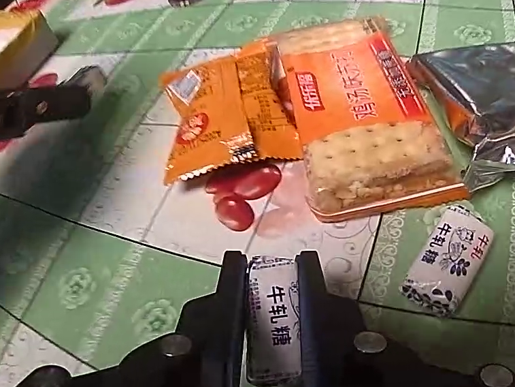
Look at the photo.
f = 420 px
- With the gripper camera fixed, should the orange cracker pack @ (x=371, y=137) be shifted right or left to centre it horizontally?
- left
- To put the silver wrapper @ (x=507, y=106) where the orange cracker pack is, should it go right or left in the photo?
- left
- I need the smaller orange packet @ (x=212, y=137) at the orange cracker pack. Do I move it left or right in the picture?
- right
